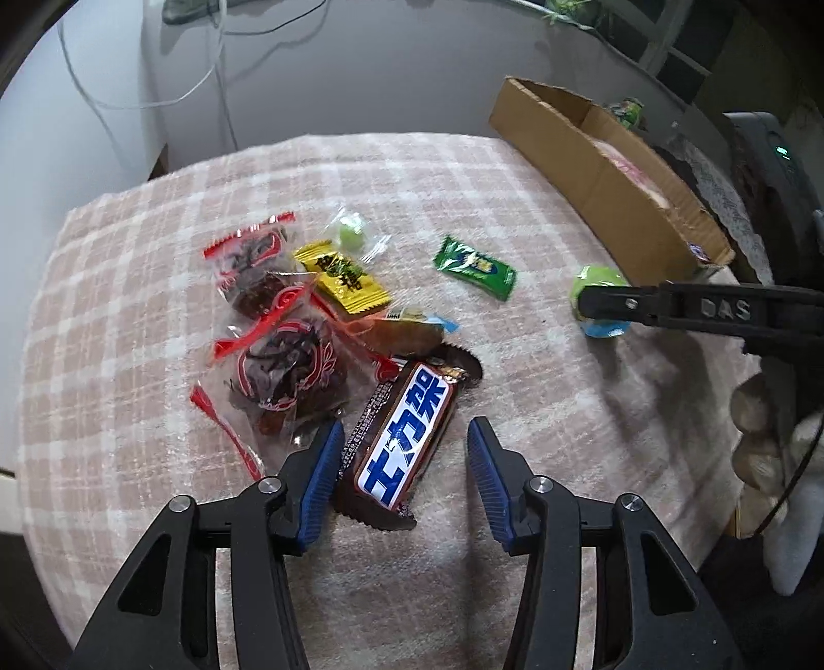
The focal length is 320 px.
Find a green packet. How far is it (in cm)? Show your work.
Position in the image: (456, 256)
Endpoints: (439, 250), (512, 287)
Span in the image = sqrt((512 - 439)^2 + (287 - 250)^2) = 82 px
Actual span: about 4.6 cm
Distance from the camera = focal length * actual span / span in the image = 320 * 4.6 / 82 = 18.0 cm
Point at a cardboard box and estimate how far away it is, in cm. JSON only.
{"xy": [550, 124], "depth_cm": 20.0}
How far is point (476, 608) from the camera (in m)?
0.09
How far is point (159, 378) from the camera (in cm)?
11.5
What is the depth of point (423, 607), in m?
0.09
